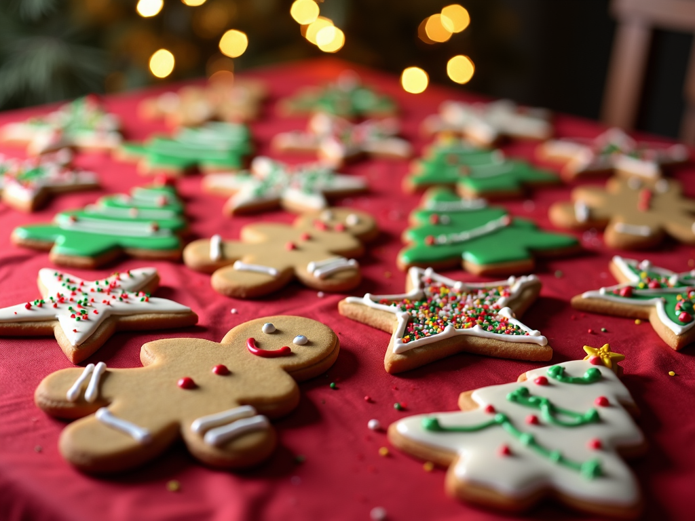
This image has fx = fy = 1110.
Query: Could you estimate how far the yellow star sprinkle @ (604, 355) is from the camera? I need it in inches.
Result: About 16.1 inches from the camera.
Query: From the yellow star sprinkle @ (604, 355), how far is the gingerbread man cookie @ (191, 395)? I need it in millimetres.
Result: approx 152 millimetres
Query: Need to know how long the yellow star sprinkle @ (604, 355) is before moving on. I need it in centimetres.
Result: Roughly 1.5 centimetres.
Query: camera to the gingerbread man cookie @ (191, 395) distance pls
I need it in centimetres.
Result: Estimated at 37.4 centimetres.
